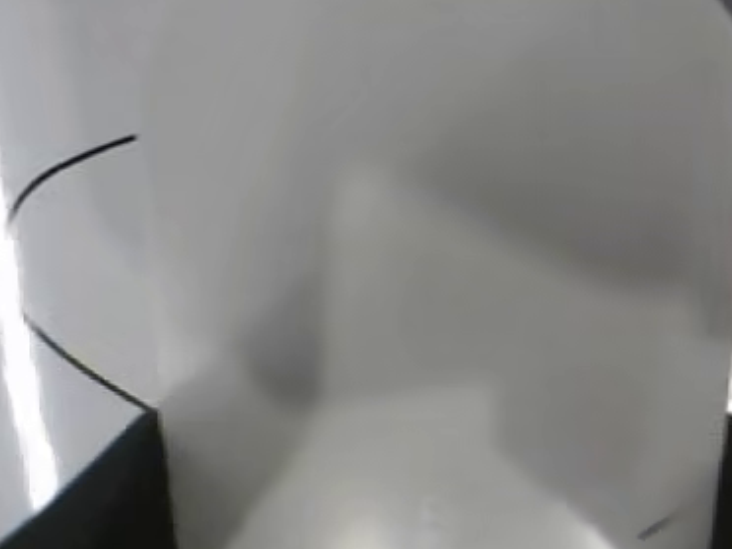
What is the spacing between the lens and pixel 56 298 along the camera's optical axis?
0.208m

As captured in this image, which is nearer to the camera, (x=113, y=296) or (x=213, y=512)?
(x=213, y=512)

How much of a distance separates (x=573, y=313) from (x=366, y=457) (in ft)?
0.090

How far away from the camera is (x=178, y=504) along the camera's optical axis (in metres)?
0.108

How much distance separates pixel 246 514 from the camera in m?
0.110

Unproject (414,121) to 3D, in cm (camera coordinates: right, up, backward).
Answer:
(0.5, 1.5, -9.1)

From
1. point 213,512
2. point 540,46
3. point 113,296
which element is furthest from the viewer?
point 113,296

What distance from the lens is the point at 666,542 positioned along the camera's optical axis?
0.108 meters

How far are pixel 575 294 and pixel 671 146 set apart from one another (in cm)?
1.8

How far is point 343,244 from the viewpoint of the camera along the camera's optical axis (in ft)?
0.317

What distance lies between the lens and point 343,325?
0.326ft

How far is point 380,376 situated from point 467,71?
0.108ft

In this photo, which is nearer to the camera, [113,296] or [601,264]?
[601,264]

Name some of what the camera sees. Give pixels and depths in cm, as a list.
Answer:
- eraser (441, 225): 9.5 cm

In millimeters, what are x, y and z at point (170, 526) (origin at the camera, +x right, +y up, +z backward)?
(-21, -27, -106)

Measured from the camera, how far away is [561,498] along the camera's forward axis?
0.348ft

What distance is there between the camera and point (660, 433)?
0.337 feet
